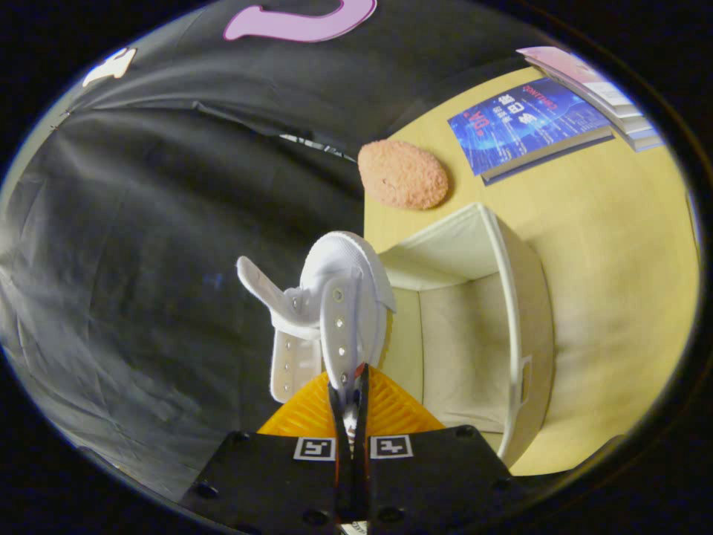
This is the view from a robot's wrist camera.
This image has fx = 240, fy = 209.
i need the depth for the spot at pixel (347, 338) approximately 12.8 cm
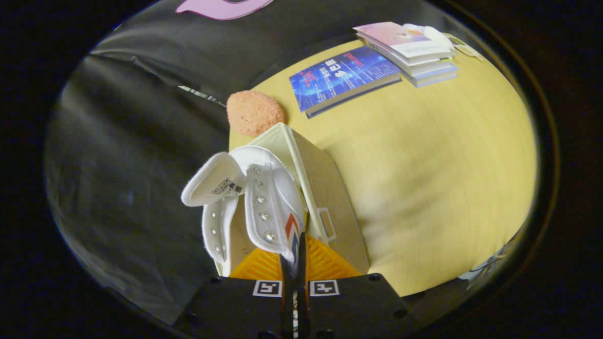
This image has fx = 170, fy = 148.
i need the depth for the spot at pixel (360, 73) approximately 31.6 cm
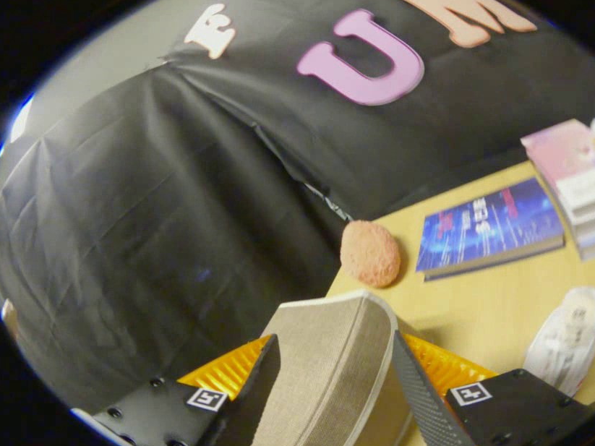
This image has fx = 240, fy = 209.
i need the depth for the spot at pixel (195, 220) approximately 66.9 cm
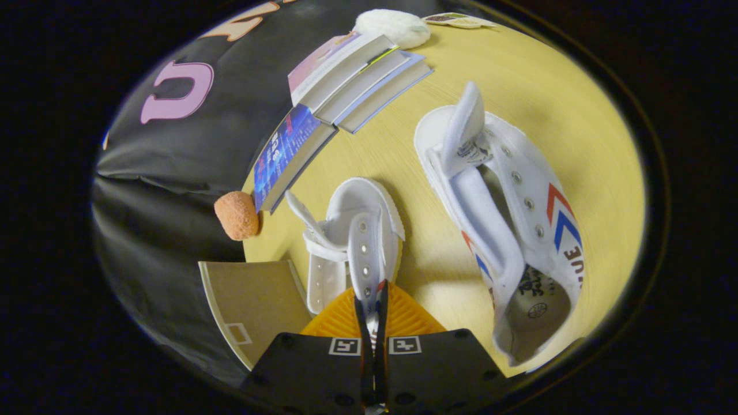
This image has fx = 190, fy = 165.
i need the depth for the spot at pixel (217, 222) approximately 60.0 cm
